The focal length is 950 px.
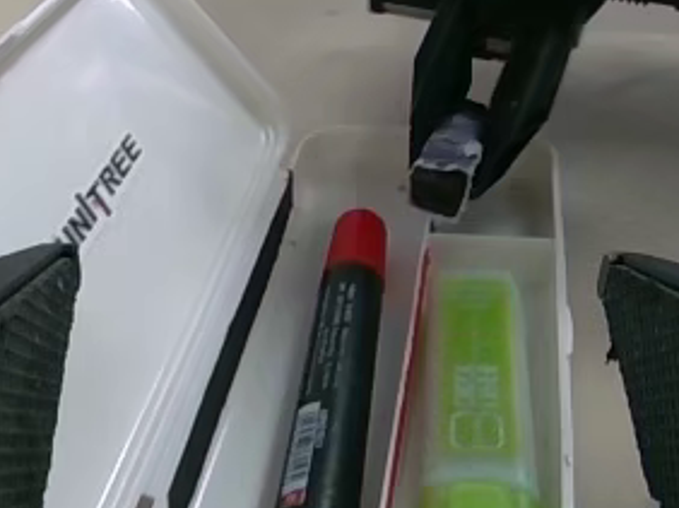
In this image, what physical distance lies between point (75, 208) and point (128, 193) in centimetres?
2.2

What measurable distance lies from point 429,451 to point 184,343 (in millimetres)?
72

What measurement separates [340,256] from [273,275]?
0.088 ft

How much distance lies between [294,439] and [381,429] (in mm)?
27

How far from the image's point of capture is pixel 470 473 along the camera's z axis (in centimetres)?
22.1

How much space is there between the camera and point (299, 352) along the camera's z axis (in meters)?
0.264

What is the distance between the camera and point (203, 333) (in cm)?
26.2

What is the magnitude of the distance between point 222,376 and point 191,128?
0.278 feet

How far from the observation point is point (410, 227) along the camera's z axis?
1.018ft

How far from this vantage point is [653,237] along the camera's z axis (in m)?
0.299

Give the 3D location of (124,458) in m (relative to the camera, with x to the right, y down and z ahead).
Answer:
(-0.051, 0.049, 0.226)

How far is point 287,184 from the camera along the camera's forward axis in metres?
0.325

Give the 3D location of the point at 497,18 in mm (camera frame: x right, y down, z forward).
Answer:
(49, -75, 302)

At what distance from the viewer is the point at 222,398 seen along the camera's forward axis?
0.250 m

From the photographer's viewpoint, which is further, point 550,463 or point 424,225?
point 424,225

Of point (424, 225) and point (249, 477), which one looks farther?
point (424, 225)

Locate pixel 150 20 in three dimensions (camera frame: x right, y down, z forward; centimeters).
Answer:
(-6.0, -7.4, 29.8)

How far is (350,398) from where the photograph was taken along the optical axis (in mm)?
234

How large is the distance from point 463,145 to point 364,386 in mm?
82

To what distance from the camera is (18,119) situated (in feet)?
0.771
